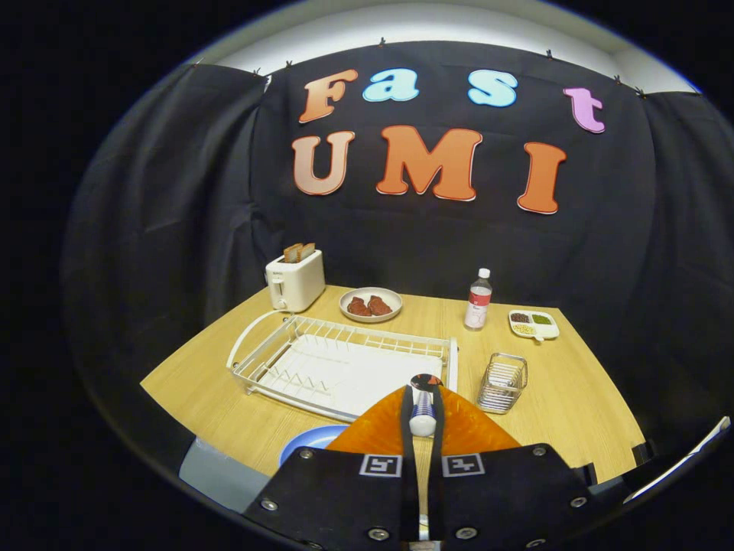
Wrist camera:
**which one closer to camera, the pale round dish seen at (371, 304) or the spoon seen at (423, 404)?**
Of the pale round dish seen at (371, 304) and the spoon seen at (423, 404), the camera is closer to the spoon.

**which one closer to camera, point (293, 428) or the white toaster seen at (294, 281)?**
Of point (293, 428) and the white toaster seen at (294, 281), the camera is closer to point (293, 428).

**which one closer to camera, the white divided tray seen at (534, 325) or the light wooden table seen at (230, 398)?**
Of the white divided tray seen at (534, 325) and the light wooden table seen at (230, 398), the camera is closer to the light wooden table.

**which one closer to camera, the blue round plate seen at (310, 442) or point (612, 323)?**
Of the blue round plate seen at (310, 442) and point (612, 323), the camera is closer to the blue round plate seen at (310, 442).

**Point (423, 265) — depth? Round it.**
Measured from the camera, point (423, 265) is 88 cm away.

